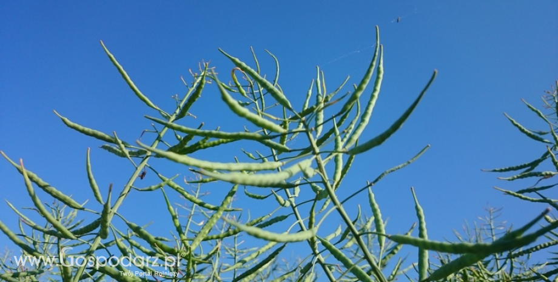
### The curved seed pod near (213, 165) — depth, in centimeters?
22.3

